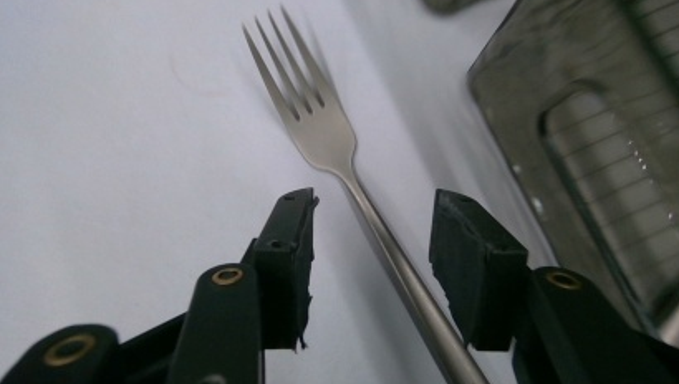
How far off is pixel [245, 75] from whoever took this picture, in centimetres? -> 15.6 cm
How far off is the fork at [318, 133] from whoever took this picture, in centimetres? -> 15.0 cm
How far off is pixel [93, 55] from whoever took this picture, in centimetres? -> 15.9 cm
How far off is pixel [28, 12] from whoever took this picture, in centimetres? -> 16.3 cm
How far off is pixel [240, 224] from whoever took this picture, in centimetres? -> 14.5 cm
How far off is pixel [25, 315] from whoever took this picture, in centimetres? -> 14.1 cm
